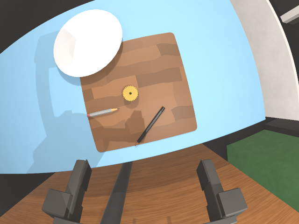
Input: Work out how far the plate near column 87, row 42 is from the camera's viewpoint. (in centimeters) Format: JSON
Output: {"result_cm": 36.5}
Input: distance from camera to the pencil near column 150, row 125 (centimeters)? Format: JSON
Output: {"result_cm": 37.9}
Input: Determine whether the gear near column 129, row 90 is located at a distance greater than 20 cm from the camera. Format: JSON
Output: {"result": true}
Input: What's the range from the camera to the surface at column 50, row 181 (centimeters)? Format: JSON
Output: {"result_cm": 100.2}
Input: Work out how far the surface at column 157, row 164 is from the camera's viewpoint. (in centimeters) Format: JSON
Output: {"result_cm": 104.8}
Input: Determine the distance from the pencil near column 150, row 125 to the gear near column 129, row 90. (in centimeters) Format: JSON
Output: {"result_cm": 10.8}
